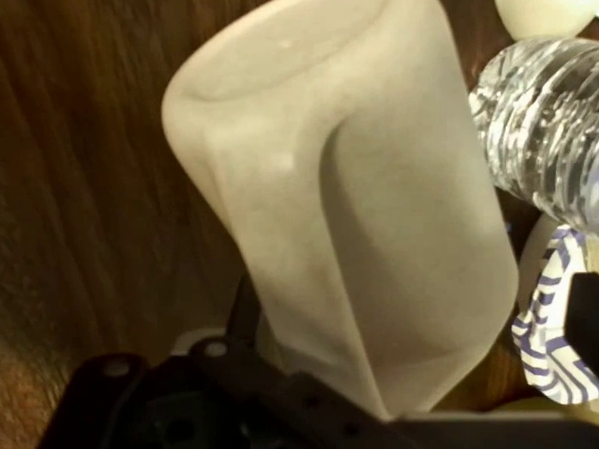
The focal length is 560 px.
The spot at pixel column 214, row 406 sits 11.4 centimetres from the camera.
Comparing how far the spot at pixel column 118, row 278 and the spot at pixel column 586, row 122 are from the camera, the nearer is the spot at pixel column 586, row 122.
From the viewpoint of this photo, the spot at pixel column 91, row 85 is 16.7 centimetres away.
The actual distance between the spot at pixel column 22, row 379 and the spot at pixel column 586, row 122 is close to 21.0 centimetres.
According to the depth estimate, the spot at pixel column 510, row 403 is 34.3 centimetres from the camera.
